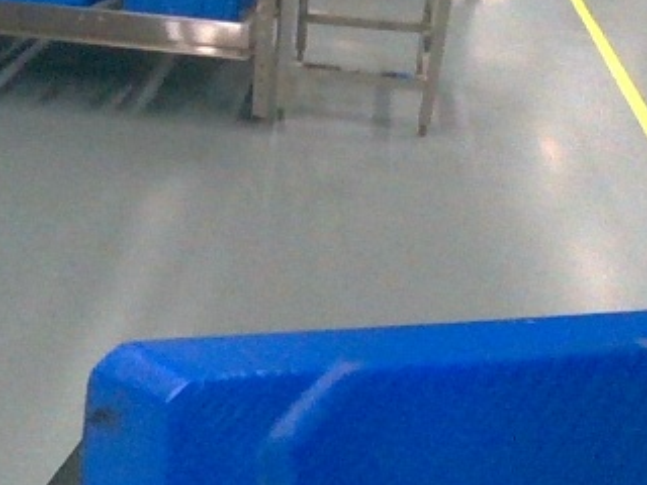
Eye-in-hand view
Depth reading at pixel (235,453) in centimetres? Answer in JSON. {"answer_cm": 6.8}
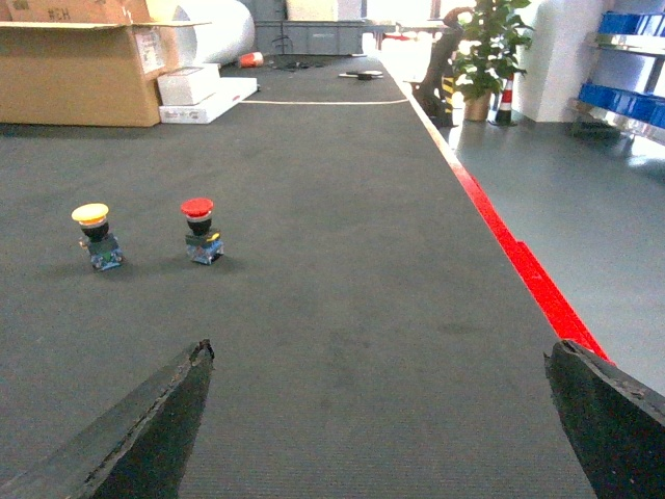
Depth reading at pixel (297,394) in centimetres? Answer in JSON. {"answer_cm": 36.0}
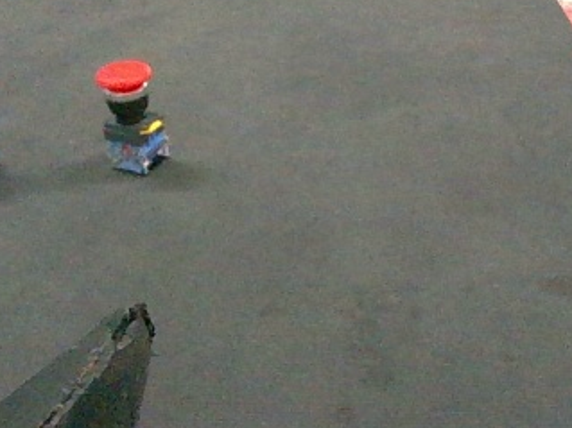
Depth reading at pixel (411,149) in centimetres? Answer in JSON. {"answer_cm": 57.1}
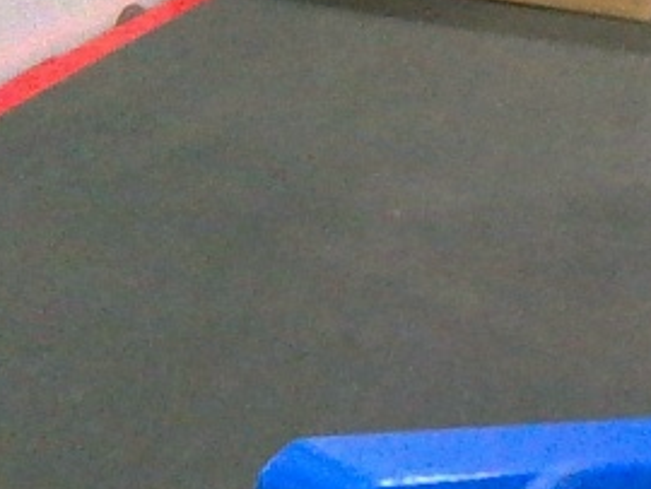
Depth reading at pixel (389,280) in centimetres? Answer in JSON. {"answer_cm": 64.7}
